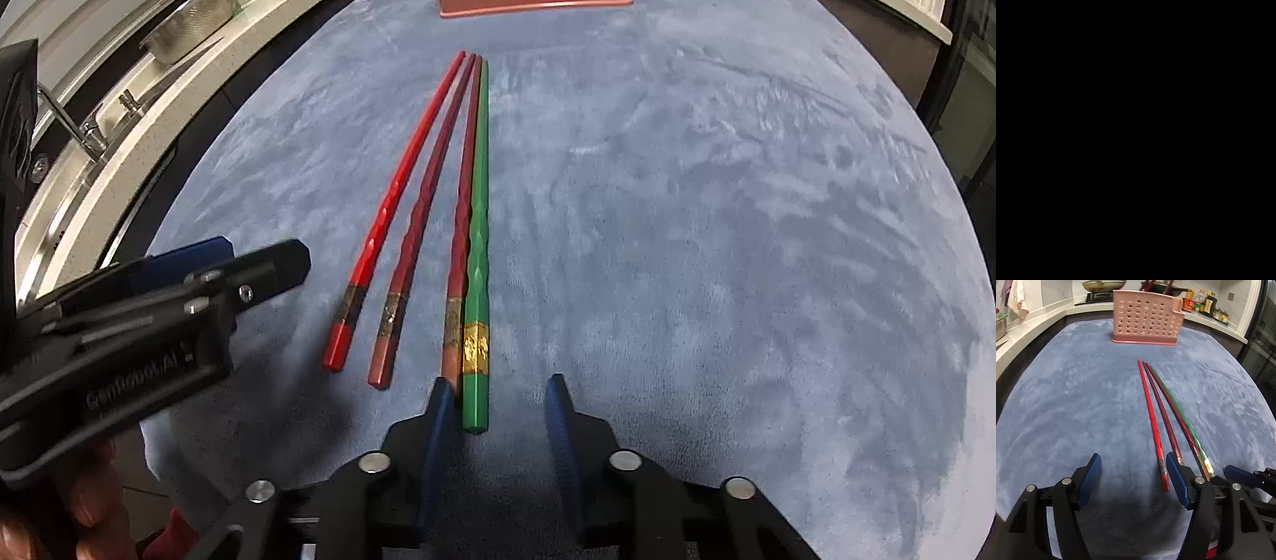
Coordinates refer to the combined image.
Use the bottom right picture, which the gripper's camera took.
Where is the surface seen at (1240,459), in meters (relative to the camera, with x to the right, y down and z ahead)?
(0.171, 0.064, 0.159)

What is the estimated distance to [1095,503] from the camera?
11.9 cm

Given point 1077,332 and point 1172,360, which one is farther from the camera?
point 1077,332

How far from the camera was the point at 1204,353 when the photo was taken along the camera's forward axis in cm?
33.3

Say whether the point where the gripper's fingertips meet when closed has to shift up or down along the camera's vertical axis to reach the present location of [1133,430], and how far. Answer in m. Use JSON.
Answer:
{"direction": "up", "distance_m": 0.021}

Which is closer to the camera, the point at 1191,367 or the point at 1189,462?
the point at 1189,462

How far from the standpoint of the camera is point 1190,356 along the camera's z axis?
0.303m

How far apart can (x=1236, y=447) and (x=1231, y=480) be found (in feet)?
0.207

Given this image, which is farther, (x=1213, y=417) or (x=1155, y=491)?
(x=1213, y=417)

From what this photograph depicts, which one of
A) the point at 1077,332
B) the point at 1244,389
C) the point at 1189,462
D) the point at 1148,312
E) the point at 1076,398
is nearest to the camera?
the point at 1189,462

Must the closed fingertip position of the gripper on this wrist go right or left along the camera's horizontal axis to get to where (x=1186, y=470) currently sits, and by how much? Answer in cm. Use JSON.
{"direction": "right", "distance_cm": 4.1}

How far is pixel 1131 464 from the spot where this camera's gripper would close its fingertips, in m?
0.024

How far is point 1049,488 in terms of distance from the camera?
6.9 cm

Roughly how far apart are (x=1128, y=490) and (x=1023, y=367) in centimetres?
46.3

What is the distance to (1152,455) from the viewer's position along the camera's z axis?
0.156m

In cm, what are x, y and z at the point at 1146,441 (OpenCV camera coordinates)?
(1.3, 2.7, 16.5)

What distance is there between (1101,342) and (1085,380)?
0.158 meters

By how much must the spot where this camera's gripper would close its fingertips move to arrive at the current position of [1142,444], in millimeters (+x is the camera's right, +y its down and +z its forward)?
(11, -4, 32)

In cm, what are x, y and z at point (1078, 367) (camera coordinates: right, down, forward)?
(-11.4, -10.5, 23.3)

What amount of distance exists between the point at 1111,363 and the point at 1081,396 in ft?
0.326

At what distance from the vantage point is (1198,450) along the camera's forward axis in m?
0.160

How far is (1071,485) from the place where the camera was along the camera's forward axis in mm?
71

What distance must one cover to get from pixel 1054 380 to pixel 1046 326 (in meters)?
0.390

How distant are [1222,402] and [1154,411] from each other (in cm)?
15.1

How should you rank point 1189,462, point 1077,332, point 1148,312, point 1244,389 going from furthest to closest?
point 1077,332 → point 1244,389 → point 1148,312 → point 1189,462

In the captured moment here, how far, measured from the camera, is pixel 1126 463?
0.148m

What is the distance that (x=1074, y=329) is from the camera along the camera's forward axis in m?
0.358
